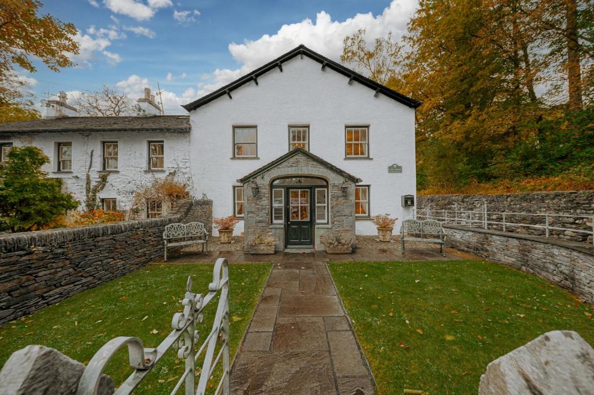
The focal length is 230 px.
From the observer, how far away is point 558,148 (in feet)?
34.7

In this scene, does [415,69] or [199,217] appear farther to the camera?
[415,69]

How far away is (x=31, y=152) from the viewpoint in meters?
7.62

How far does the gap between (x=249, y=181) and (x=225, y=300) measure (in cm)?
718

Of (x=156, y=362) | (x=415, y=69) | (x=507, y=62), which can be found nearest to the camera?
(x=156, y=362)

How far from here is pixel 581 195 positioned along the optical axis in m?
7.78

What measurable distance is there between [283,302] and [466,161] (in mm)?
15314

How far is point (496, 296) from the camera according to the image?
5125 mm

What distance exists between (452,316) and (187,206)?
10638mm

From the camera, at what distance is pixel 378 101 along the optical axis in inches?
508

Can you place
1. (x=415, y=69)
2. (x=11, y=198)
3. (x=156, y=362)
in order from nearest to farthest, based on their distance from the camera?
(x=156, y=362) < (x=11, y=198) < (x=415, y=69)

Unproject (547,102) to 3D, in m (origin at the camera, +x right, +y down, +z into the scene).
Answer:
(12.59, -4.78, 11.35)

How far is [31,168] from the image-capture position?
754 cm

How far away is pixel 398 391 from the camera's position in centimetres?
272

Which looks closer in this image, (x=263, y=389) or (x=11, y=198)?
(x=263, y=389)

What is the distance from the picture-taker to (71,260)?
5398 mm

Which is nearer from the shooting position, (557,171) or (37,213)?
(37,213)

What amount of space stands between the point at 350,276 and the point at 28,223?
406 inches

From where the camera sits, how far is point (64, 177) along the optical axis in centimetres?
1305

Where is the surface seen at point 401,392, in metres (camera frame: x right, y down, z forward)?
(1.25, 2.33, 2.70)

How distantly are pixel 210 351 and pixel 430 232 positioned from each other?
29.2 ft

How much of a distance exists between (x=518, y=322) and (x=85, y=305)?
8.59m

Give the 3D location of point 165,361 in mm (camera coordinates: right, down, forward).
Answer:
(-1908, 2365, 3264)
